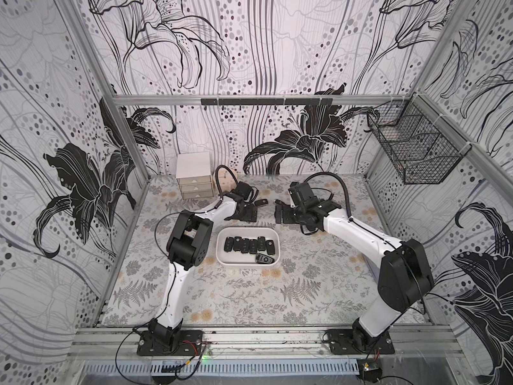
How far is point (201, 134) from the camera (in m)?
1.084
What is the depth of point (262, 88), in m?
0.924
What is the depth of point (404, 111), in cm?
95.6
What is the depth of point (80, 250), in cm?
79.3
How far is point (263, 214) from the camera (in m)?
1.078
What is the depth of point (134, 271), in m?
0.911
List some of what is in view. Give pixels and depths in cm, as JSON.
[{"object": "silver black bmw key", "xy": [260, 257], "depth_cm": 92.6}]
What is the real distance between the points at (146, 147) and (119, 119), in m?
0.176
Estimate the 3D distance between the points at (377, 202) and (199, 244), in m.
0.981
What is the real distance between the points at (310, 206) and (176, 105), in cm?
68.9
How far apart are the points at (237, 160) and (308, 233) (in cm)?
59.9
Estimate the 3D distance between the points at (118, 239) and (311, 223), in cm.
82.9
